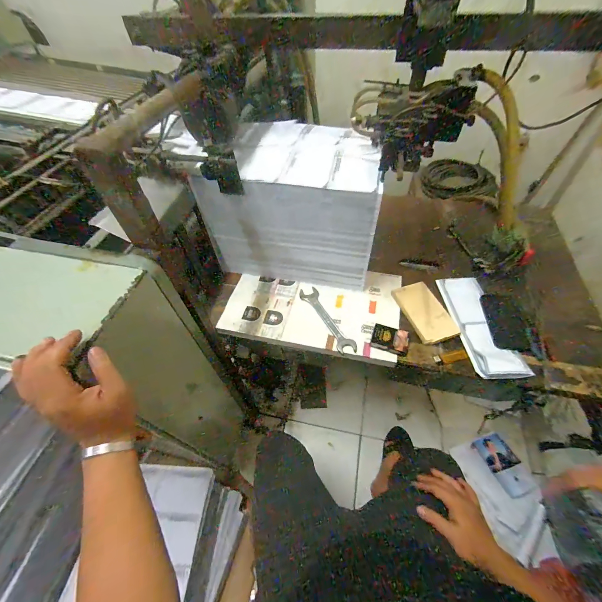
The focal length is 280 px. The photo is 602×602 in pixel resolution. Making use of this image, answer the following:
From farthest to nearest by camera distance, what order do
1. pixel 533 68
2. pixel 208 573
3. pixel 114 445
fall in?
pixel 533 68, pixel 208 573, pixel 114 445

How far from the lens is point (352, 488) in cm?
97.0

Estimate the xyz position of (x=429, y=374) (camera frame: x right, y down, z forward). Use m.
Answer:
(0.318, 0.182, 0.695)

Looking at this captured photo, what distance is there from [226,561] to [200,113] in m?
1.20

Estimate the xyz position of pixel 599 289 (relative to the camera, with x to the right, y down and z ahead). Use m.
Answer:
(1.248, -0.047, 1.170)

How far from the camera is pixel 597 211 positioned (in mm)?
1124

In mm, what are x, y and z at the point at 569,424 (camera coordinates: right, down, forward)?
(891, 410, 930)

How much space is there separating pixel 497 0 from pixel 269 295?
1.19m

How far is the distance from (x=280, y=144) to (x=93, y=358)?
0.61 meters

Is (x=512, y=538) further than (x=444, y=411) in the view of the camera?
No

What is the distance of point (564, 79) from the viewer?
102.7 centimetres

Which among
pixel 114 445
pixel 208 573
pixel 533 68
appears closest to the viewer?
pixel 114 445

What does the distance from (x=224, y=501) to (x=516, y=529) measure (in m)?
0.89

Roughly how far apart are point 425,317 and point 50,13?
1.83m

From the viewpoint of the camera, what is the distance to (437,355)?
690 millimetres

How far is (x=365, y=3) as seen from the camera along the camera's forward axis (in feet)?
2.78

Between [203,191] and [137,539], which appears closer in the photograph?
[137,539]

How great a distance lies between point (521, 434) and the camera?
1048 millimetres

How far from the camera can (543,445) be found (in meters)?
0.98

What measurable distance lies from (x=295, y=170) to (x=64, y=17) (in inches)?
54.61

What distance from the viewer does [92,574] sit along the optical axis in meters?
0.30

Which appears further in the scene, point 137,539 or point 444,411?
point 444,411

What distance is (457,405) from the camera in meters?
1.13
